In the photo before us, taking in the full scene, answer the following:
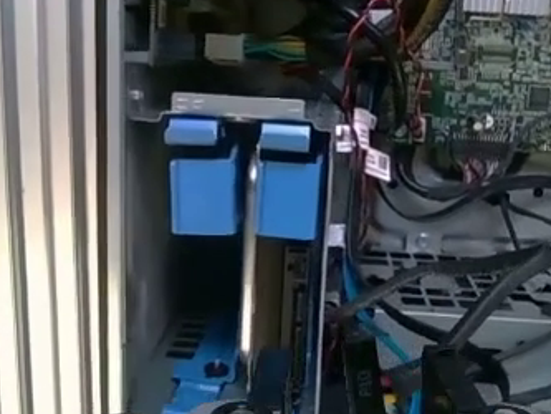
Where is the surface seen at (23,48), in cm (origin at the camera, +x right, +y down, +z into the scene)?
(-14.4, -9.1, 37.6)

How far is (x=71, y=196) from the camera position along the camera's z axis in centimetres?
39.2

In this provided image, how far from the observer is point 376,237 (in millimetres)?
375

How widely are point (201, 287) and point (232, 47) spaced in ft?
0.488

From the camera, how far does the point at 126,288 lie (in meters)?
0.235

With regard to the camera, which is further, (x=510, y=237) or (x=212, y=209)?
(x=510, y=237)

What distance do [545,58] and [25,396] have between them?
1.199 feet

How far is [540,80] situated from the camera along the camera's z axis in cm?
33.7

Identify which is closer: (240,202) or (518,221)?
(240,202)

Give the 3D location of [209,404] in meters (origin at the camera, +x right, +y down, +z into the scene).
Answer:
(-0.024, 0.073, 0.247)

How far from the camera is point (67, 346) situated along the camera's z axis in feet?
1.350

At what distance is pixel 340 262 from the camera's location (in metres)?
0.284

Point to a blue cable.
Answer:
[389,350]

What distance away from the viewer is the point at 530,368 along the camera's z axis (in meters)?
0.290

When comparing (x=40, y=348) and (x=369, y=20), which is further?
(x=40, y=348)

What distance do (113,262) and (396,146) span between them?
186mm

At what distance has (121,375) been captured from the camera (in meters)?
0.235
